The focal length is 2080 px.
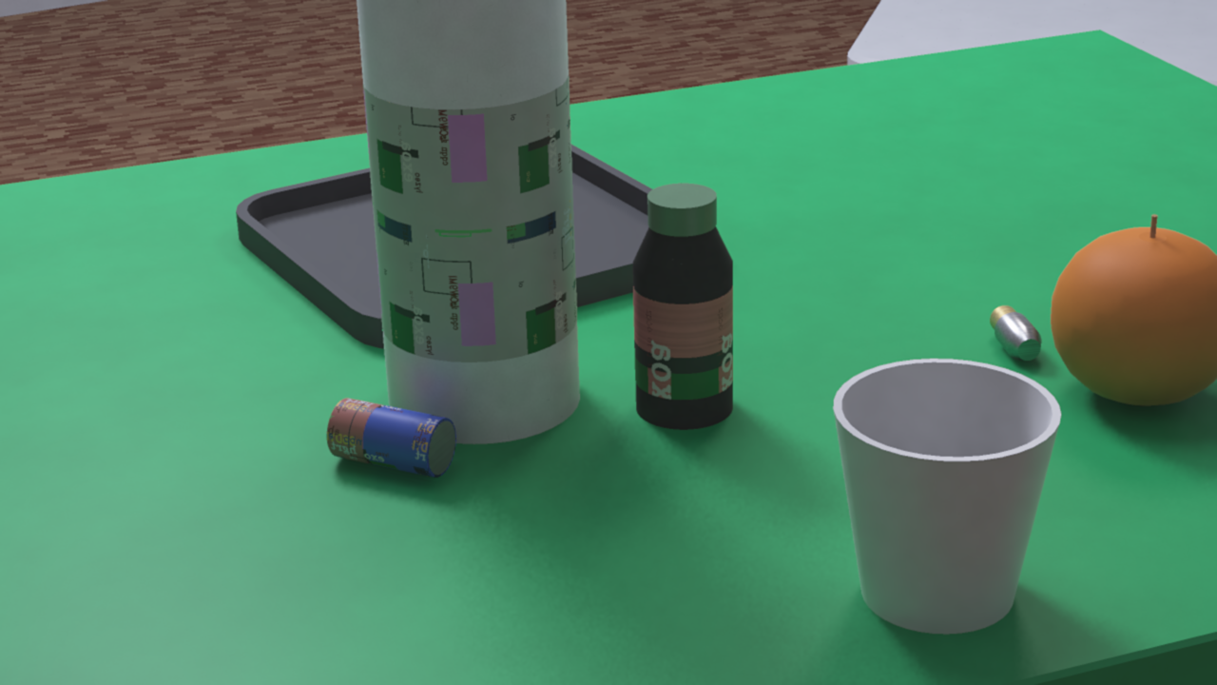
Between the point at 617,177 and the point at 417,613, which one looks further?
the point at 617,177

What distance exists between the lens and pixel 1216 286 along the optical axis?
898mm

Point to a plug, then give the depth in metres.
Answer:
(1015, 333), 0.972 metres

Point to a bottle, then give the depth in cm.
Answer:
[683,312], 90.1 cm

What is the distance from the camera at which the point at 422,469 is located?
88.2 centimetres

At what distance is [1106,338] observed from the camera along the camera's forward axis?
2.949ft

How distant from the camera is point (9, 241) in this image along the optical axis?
114.9cm

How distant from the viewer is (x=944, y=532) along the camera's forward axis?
29.36 inches

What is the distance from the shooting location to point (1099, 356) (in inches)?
35.60

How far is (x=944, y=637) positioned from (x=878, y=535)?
4.7cm

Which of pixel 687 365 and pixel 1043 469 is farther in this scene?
pixel 687 365

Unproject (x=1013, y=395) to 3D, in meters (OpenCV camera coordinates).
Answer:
(0.153, 0.020, 0.788)

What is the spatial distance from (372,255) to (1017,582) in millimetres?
452

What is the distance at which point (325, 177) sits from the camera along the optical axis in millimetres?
1227

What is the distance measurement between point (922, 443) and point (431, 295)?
0.732ft

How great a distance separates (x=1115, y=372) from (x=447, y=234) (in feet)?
0.97

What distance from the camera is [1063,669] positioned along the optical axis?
75.0 centimetres

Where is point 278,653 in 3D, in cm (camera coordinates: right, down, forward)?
(-12.3, 11.5, 77.2)

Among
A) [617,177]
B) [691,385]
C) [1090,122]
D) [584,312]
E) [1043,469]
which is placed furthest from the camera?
[1090,122]
